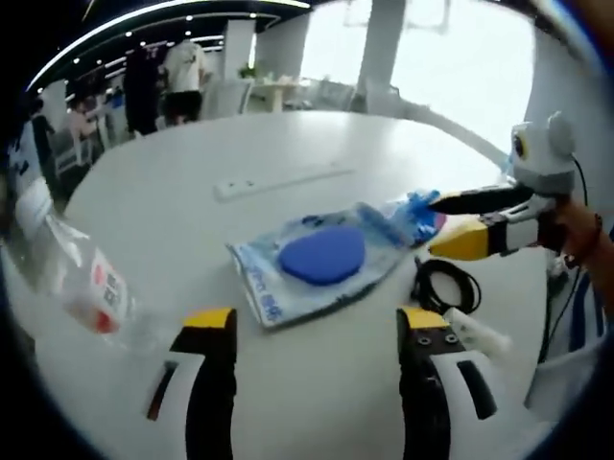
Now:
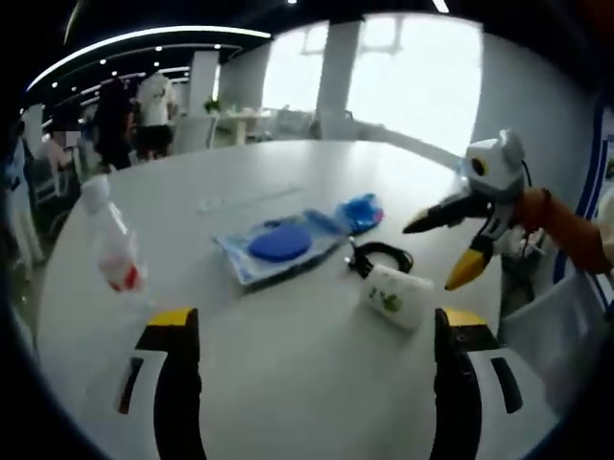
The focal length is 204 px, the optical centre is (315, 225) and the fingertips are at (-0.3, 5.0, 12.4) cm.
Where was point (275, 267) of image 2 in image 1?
[315, 297]
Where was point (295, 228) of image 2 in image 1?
[344, 230]
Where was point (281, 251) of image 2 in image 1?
[325, 268]
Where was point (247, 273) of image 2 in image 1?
[274, 306]
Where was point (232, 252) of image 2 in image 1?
[253, 268]
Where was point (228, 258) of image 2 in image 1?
[247, 278]
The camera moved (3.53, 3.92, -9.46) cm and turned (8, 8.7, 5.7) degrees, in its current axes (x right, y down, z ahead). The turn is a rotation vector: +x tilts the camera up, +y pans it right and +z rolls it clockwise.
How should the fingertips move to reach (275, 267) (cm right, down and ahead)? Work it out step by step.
In image 1: (315, 297)
Lens distortion: small
With the camera's turn undone = (315, 297) rotated by (-8, -8.7, -5.7) degrees = (292, 333)
Parallax in y = 333 - 267 = 66 px
Pixels from centre = 333 - 225 = 108 px
Depth = (focal length * move down - pixels from centre * move ahead) / parallax = (204 * 3.92 - 108 * (-9.46)) / 66 = (799.68 - (-1021.68)) / 66 = 1821.36 / 66 = 27.6 cm
Right of the camera ~ -5.5 cm
Down from the camera ~ 5.9 cm
From the fingertips = (right, down, depth) - fingertips = (-5.5, 5.9, 27.6) - (-0.3, 5.0, 12.4) = (-5.2, 0.9, 15.2) cm
Would the fingertips close on that exact spot? no
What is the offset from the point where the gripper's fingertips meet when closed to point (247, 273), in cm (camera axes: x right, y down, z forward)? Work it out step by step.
In image 1: (274, 306)
Lens distortion: small
With the camera's turn undone = (274, 306) rotated by (-8, -8.7, -5.7) degrees = (247, 351)
Parallax in y = 351 - 273 = 78 px
Pixels from centre = 351 - 225 = 126 px
Depth = (focal length * move down - pixels from centre * move ahead) / parallax = (204 * 3.92 - 126 * (-9.46)) / 78 = (799.68 - (-1191.96)) / 78 = 1991.64 / 78 = 25.5 cm
Right of the camera ~ -8.9 cm
Down from the camera ~ 6.3 cm
From the fingertips = (right, down, depth) - fingertips = (-8.9, 6.3, 25.5) - (-0.3, 5.0, 12.4) = (-8.6, 1.3, 13.1) cm
Would the fingertips close on that exact spot? no
